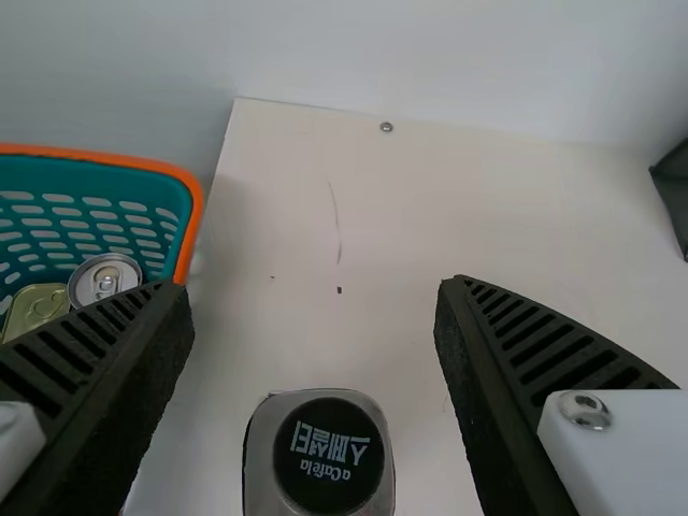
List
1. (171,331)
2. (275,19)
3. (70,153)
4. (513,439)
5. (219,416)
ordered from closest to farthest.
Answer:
(513,439), (171,331), (219,416), (70,153), (275,19)

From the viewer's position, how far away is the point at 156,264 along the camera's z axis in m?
0.453

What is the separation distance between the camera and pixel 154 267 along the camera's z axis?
45.5 centimetres

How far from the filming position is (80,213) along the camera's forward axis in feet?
1.307

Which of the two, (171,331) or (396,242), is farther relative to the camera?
(396,242)

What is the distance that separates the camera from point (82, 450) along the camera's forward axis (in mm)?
66

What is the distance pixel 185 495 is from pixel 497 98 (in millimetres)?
458

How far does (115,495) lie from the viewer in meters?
0.078

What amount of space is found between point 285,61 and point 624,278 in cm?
39.9

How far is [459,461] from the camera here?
301 millimetres

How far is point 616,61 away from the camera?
0.406 metres

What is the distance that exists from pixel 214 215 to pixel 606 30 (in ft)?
1.312

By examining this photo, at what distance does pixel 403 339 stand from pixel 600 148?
351 millimetres

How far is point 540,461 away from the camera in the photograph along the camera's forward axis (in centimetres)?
6.4

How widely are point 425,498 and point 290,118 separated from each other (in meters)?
0.377

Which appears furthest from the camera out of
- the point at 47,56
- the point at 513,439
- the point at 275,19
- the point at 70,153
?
the point at 47,56

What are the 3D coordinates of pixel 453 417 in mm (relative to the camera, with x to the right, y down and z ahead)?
(83, 126, 316)

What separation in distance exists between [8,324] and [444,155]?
0.472 meters

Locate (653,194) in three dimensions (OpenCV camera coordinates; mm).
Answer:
(345, -64, 462)

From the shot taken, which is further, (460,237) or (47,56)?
(47,56)

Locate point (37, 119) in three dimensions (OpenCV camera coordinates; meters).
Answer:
(-0.376, -0.161, 0.509)

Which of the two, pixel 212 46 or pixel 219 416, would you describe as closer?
pixel 219 416

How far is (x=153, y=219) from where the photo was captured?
0.395 meters
